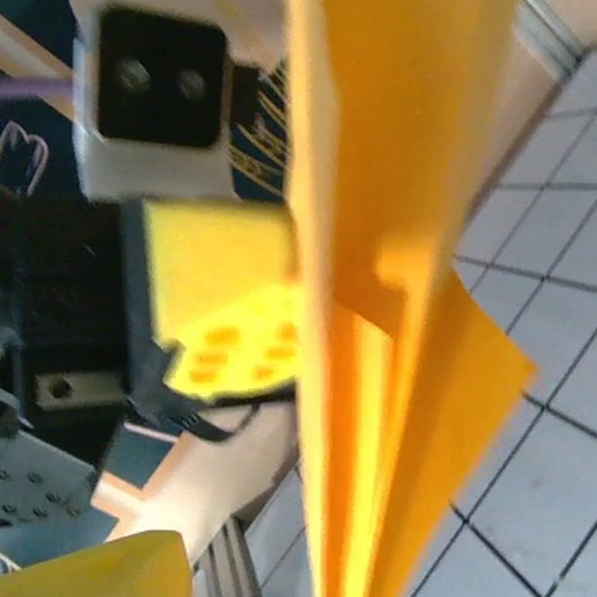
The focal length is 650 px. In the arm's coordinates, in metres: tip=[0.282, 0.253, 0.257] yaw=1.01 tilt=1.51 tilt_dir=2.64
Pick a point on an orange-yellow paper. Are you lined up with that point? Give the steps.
Orange-yellow paper: pixel (402, 8)
Spot straight below the gripper: below the image
Offset right in the image ≈ 0.049 m
Offset up in the image ≈ 0.055 m
Image right, in the arm's axes = (cos(yaw), sin(yaw)) = (cos(1.01), sin(1.01)) = (0.532, 0.847)
Image up, in the arm's axes = (-sin(yaw), cos(yaw)) = (-0.847, 0.532)
Move = offset right × image right + offset up × image up = 0.049 × (0.532, 0.847) + 0.055 × (-0.847, 0.532) = (-0.021, 0.071) m
Target = tip + move = (0.282, 0.253) + (-0.021, 0.071) = (0.261, 0.324) m
Distance to move = √((-0.021)² + 0.071²) = 0.074 m
Lined up (within 0.02 m)? 0.074 ≥ 0.02, so no
